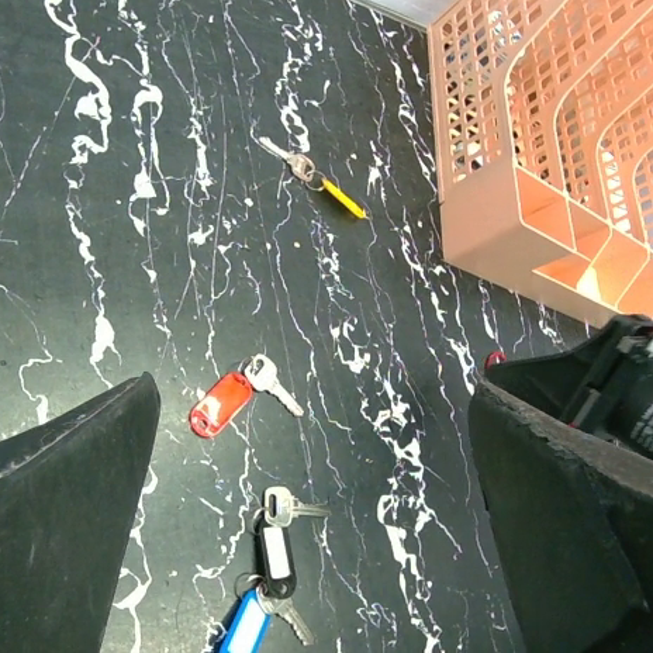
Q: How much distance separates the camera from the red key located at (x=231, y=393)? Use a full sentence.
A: The distance between the lens and the red key located at (x=231, y=393) is 353 mm.
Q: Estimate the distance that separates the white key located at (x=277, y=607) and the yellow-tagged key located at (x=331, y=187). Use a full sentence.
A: The white key located at (x=277, y=607) and the yellow-tagged key located at (x=331, y=187) are 311 mm apart.
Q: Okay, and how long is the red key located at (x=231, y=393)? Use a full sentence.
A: At full length, the red key located at (x=231, y=393) measures close to 48 mm.
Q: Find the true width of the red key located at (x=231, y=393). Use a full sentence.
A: The span of the red key located at (x=231, y=393) from edge to edge is 22 mm.
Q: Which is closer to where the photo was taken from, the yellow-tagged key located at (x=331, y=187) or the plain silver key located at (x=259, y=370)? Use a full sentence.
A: Checking the yellow-tagged key located at (x=331, y=187) against the plain silver key located at (x=259, y=370), the one with less depth is the plain silver key.
